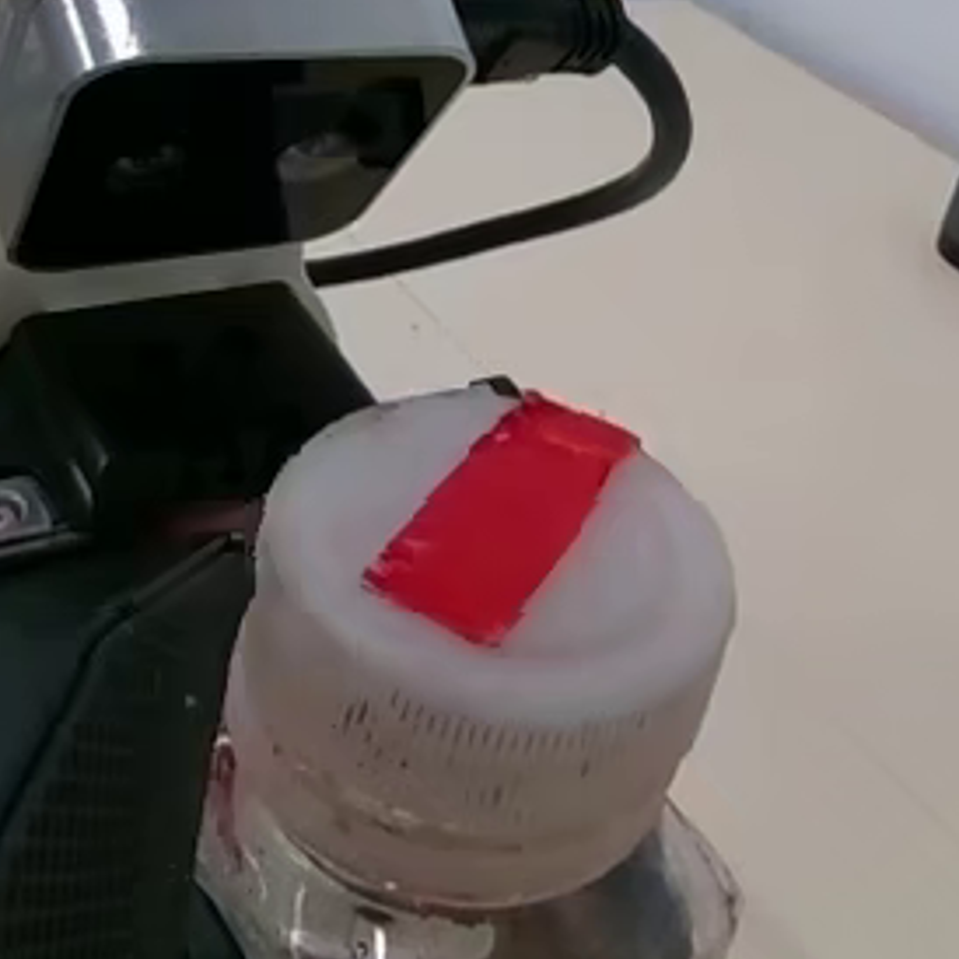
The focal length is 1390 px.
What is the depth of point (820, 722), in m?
0.357
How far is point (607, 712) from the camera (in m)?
0.115
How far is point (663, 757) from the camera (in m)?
0.124
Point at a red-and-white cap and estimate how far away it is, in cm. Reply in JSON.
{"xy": [488, 565], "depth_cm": 12.1}
